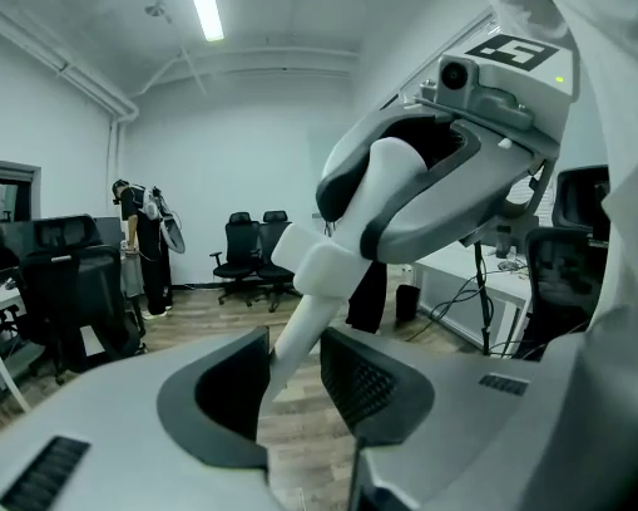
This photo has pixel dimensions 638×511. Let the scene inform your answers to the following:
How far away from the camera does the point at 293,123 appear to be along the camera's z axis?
2429mm

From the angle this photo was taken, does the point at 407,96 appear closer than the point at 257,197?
Yes

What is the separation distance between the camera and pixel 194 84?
73.40 inches

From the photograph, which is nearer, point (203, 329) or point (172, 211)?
point (203, 329)

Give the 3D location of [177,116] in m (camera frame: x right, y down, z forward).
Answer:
(-2.118, -2.080, 1.923)

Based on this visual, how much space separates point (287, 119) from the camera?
2.393 metres

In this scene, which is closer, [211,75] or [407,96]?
[407,96]

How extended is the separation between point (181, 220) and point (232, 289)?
4.211 ft

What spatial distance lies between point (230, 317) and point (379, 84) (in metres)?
3.423

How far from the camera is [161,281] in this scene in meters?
1.744

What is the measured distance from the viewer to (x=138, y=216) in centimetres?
146.1

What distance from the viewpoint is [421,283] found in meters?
1.970

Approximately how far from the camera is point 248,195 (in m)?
2.496

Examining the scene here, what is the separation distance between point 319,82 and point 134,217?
10.836 feet

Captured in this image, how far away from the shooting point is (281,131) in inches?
94.85

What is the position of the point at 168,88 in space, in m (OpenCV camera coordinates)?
(-2.344, -2.611, 1.740)

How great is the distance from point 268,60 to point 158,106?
1.895m
